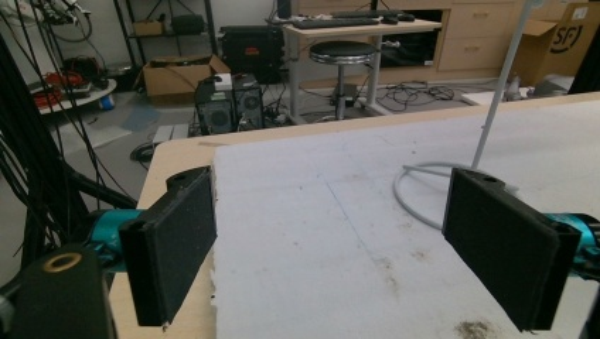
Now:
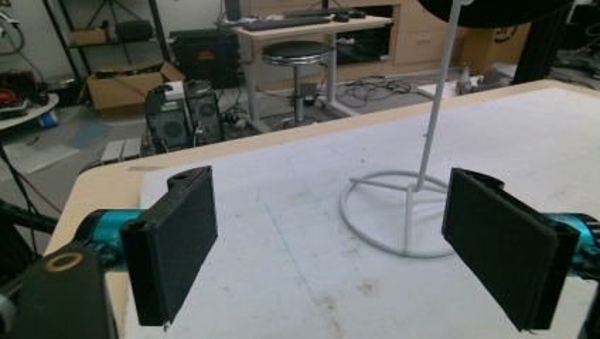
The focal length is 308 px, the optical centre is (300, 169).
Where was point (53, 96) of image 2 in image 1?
[111, 81]
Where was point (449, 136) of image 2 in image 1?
[499, 137]
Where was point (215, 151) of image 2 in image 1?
[274, 134]
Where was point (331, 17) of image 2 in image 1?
[380, 19]
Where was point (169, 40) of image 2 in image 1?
[218, 34]
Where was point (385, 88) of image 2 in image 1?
[427, 93]
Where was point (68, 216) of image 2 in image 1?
[152, 178]
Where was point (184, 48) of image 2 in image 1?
[233, 43]
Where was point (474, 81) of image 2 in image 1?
[524, 92]
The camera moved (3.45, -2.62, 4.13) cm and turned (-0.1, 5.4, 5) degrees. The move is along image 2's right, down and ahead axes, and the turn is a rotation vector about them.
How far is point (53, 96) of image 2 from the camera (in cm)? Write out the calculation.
In image 1: (111, 81)
Lens distortion: small
Without the rotation = (111, 81) rotated by (0.1, -5.4, -5) degrees = (61, 94)
Shift in x = 61 − 53 = 8 px, too small to triangulate
Depth ≈ 231.9 cm
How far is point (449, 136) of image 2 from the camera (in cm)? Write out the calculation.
In image 1: (499, 137)
Lens distortion: small
Without the rotation = (499, 137) rotated by (0.1, -5.4, -5) degrees = (457, 123)
Shift in y = 123 − 136 = -13 px
Pixels from centre = 123 − 169 = -46 px
Depth = (focal length × move down − pixels from centre × move ahead) ÷ shift = (308 × (-2.62) − (-46) × 4.13) ÷ (-13) = (-806.96 − (-189.98)) ÷ (-13) = -616.98 ÷ (-13) = 47.5 cm
